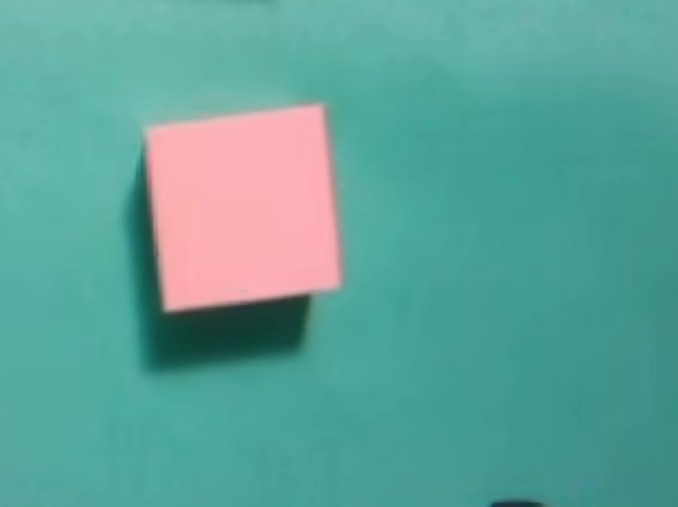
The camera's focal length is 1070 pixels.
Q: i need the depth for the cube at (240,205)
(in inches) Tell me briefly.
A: Roughly 6.7 in from the viewpoint.
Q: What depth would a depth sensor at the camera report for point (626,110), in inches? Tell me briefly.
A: It's roughly 8.3 in from the lens.
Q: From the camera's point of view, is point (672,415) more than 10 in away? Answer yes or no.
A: No
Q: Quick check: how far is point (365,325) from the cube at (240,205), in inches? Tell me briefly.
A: Straight line: 1.9 in.
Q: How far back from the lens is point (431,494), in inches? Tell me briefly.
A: 8.4 in.
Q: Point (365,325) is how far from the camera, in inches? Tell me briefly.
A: 8.2 in or so.
